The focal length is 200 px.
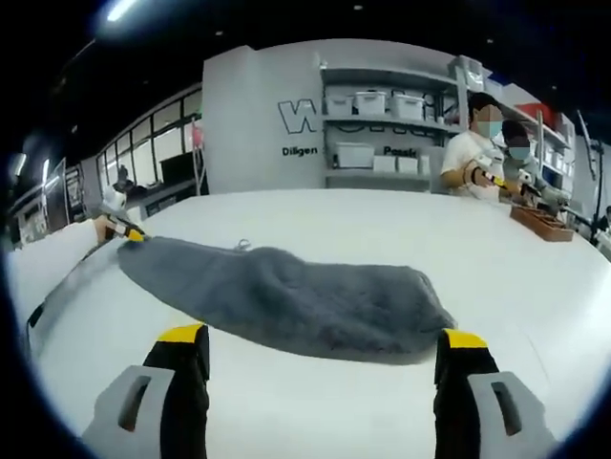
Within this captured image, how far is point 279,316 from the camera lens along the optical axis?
22.6 cm

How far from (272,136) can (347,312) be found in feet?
8.615

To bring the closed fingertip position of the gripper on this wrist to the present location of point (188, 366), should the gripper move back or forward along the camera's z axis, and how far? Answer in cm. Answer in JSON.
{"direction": "back", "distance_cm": 6.5}

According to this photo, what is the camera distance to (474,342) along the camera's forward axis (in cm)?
6.8

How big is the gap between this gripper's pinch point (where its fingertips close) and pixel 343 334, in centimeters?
8.3

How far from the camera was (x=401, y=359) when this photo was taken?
16.8cm

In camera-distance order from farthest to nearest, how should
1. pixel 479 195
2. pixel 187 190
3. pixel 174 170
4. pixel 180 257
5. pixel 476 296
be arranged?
pixel 174 170
pixel 187 190
pixel 479 195
pixel 180 257
pixel 476 296

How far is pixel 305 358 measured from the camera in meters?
0.185

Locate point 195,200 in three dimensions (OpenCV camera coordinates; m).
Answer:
(-0.643, -0.204, 0.924)

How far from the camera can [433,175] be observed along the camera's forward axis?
1192 millimetres

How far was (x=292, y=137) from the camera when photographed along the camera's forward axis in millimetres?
2352

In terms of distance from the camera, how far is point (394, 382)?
147 mm

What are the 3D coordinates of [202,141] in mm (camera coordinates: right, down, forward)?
(-1580, -1359, 2256)

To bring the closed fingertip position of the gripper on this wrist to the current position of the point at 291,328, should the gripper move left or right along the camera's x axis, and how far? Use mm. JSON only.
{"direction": "left", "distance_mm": 39}

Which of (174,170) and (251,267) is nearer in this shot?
(251,267)

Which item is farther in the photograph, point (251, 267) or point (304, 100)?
point (304, 100)

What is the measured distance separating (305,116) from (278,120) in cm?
35.2

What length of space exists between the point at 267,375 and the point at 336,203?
1.956 ft

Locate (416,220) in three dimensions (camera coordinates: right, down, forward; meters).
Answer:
(0.286, -0.052, 0.526)

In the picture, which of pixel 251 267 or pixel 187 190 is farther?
pixel 187 190

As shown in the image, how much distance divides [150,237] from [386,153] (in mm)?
2536

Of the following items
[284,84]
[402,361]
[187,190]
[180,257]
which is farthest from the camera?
[187,190]

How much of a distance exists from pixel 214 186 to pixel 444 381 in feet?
10.125

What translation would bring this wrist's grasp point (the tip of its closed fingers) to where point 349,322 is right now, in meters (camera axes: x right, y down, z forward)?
(0.026, 0.038, 0.083)

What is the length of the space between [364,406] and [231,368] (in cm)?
13.7

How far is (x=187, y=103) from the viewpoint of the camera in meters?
2.574

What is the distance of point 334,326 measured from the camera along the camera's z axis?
0.661ft
